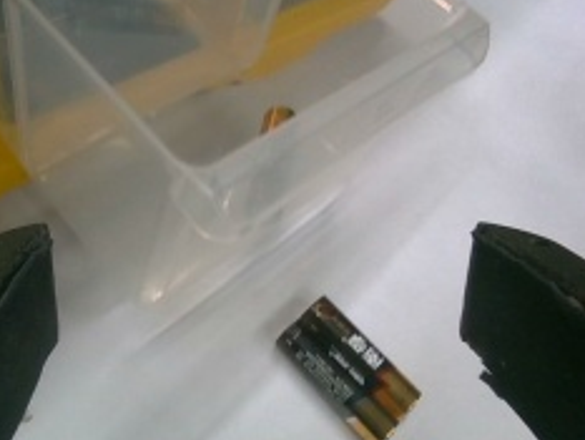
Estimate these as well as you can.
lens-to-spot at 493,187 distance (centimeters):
30
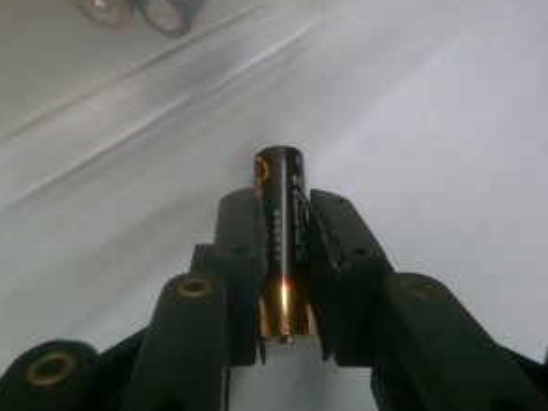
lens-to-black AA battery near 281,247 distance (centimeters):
9
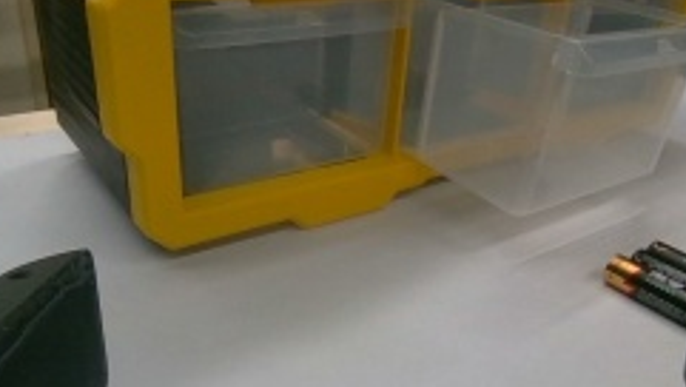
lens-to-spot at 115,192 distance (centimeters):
29
